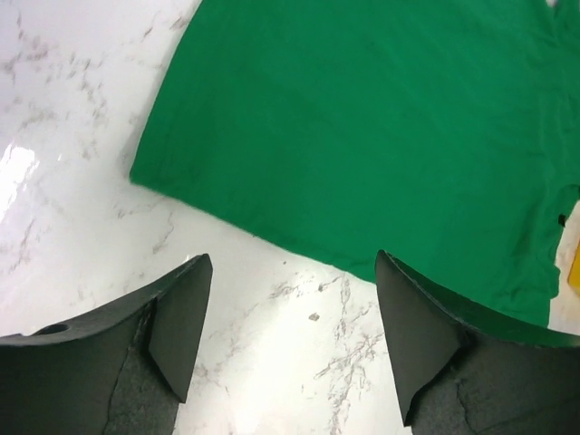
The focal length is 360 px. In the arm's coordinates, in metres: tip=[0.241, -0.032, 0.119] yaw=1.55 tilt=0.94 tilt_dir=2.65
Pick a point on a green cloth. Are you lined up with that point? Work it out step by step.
Green cloth: at (347, 130)
Where the gripper would land if it went straight down: (204, 234)
Offset right in the picture ~ 0.125 m
Offset up in the picture ~ 0.082 m
Picture right, in the arm's axes = (cos(yaw), sin(yaw)) = (cos(1.55), sin(1.55)) = (0.021, 1.000)
Picture up, in the arm's axes = (-sin(yaw), cos(yaw)) = (-1.000, 0.021)
Move = offset right * picture right + offset up * picture up = 0.125 * (0.021, 1.000) + 0.082 * (-1.000, 0.021) = (-0.079, 0.127) m
Goal = tip + move = (0.241, -0.032) + (-0.079, 0.127) = (0.162, 0.095) m
Length of the move = sqrt((-0.079)**2 + 0.127**2) = 0.150 m
Lined up (within 0.02 m)? 0.150 >= 0.02, so no
